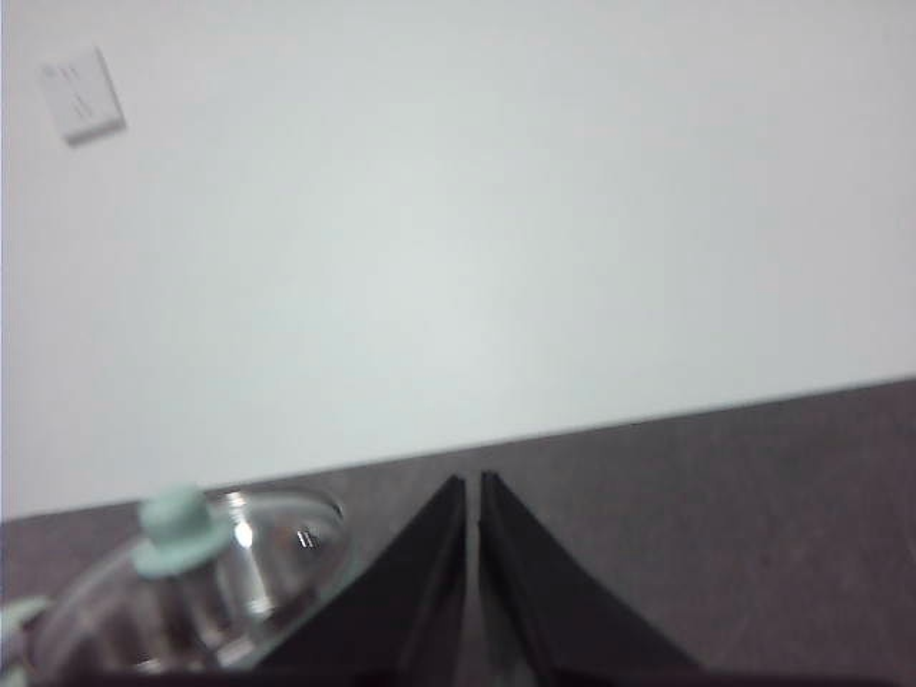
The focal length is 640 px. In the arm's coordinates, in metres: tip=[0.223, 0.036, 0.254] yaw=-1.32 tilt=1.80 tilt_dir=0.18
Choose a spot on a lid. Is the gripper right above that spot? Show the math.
Lid: pixel (193, 578)
Going straight down, the gripper lands: below the image
Gap right in the image ≈ -0.170 m
Gap up in the image ≈ 0.203 m
Image right, in the arm's axes = (cos(yaw), sin(yaw)) = (cos(-1.32), sin(-1.32)) = (0.248, -0.969)
Image up, in the arm's axes = (-sin(yaw), cos(yaw)) = (0.969, 0.248)
Move = gap right × image right + gap up × image up = -0.170 × (0.248, -0.969) + 0.203 × (0.969, 0.248) = (0.155, 0.215) m
New position = tip + move = (0.223, 0.036) + (0.155, 0.215) = (0.378, 0.251) m
Distance to move = √(0.155² + 0.215²) = 0.265 m
Lined up (within 0.02 m)? 0.265 ≥ 0.02, so no
